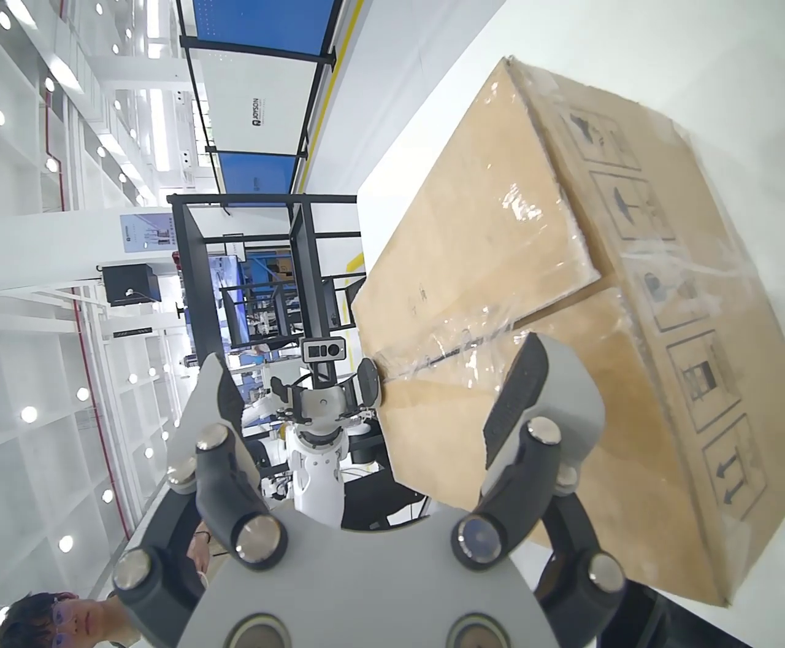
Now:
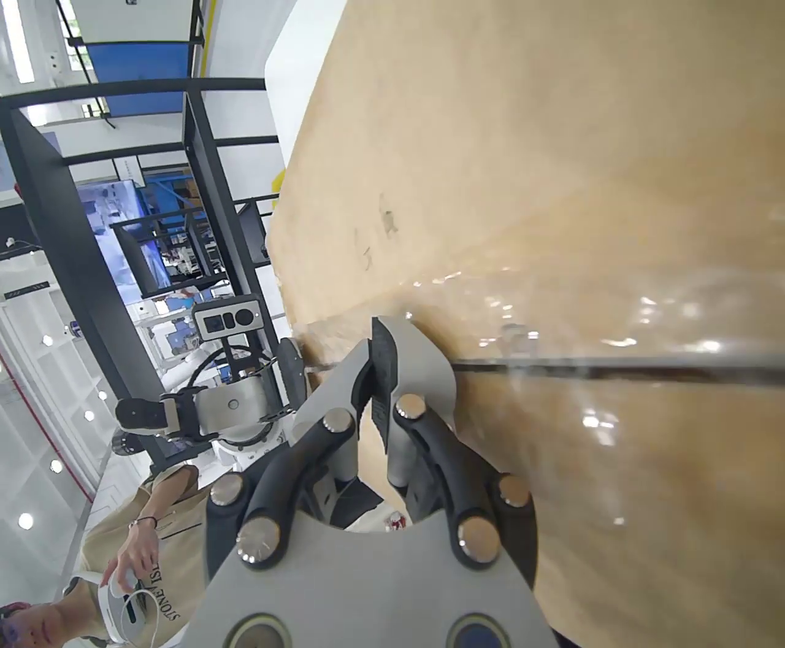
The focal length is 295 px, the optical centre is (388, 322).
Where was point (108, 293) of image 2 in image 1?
[217, 337]
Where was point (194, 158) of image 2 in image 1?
[296, 244]
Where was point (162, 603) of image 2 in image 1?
hidden
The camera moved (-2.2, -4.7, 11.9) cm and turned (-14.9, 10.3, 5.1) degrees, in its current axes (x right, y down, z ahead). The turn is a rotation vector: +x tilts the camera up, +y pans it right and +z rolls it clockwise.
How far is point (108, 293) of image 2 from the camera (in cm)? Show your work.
In image 1: (217, 337)
Lens distortion: too large to triangulate
Depth ≈ 65.2 cm
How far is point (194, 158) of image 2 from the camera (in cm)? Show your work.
In image 1: (296, 244)
Lens distortion: too large to triangulate
Depth ≈ 72.6 cm
